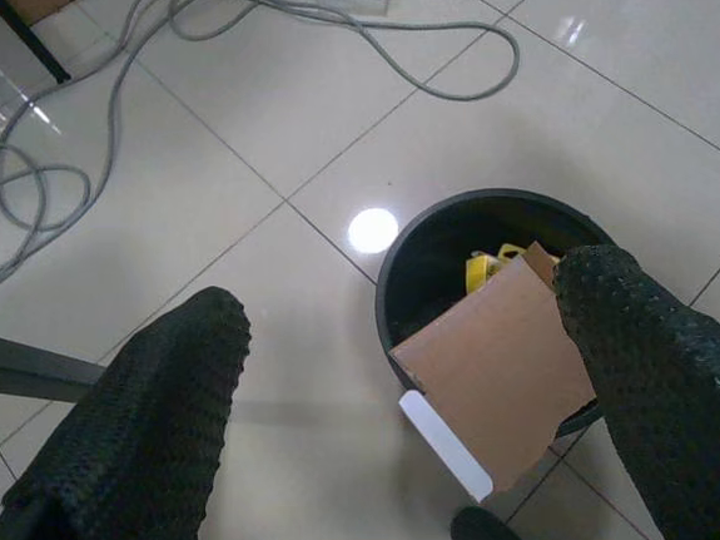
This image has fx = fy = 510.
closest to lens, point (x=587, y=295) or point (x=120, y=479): Point (x=120, y=479)
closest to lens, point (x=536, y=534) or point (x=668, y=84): Point (x=536, y=534)
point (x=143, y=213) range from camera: 85.7 cm
